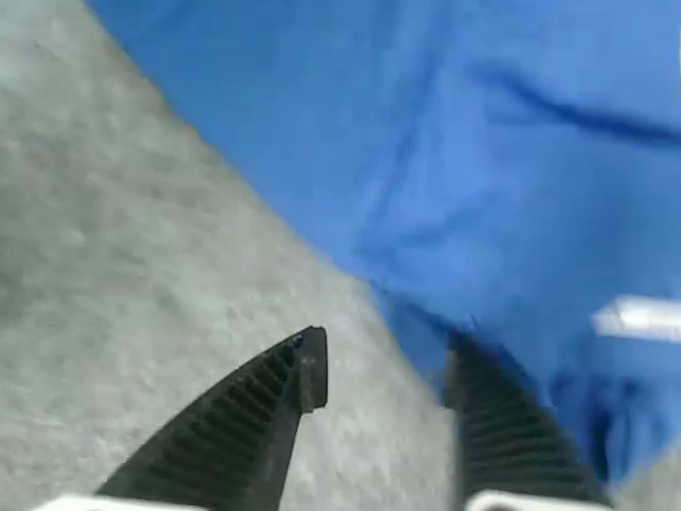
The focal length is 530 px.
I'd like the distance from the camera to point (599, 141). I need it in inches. 7.0 inches
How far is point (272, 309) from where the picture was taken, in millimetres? 182 millimetres
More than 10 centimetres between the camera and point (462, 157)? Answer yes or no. yes
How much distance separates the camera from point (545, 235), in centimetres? 18.1 centimetres
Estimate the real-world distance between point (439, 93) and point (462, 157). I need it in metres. 0.022 metres
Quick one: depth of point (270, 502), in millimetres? 94 millimetres
